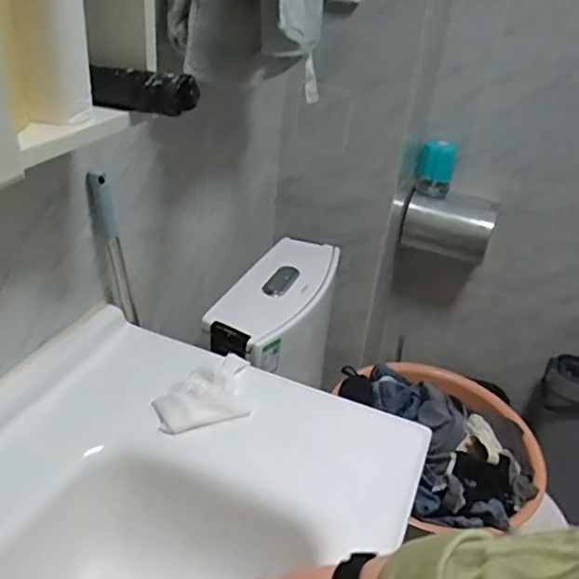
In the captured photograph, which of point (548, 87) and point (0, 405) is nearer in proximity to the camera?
point (0, 405)

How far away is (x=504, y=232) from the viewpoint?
145.8 centimetres

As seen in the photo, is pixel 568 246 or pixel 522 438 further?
pixel 568 246

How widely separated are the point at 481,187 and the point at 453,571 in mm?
1321

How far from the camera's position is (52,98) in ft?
1.689

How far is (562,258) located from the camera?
1433mm

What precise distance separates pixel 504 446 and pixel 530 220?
61.2 centimetres

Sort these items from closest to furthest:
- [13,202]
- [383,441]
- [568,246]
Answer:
[13,202] → [383,441] → [568,246]

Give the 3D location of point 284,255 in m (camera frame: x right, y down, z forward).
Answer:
(-0.010, -0.066, 1.146)

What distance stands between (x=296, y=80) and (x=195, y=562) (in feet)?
2.964

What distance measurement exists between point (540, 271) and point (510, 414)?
19.66 inches

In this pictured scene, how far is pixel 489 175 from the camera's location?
59.42 inches

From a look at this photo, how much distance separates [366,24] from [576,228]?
672mm

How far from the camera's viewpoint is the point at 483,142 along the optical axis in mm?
1456

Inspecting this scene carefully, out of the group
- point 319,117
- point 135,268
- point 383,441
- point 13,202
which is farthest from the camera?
point 319,117

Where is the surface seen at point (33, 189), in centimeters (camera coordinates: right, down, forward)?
(-28.2, -11.0, 64.5)

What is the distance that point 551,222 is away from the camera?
54.50 inches

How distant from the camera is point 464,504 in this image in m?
0.897

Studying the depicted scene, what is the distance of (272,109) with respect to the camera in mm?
1193

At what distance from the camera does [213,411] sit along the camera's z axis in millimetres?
701

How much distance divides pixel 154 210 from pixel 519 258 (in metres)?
0.984

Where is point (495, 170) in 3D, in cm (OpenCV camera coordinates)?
(52.6, -30.3, 149.9)

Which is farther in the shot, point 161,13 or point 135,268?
point 135,268
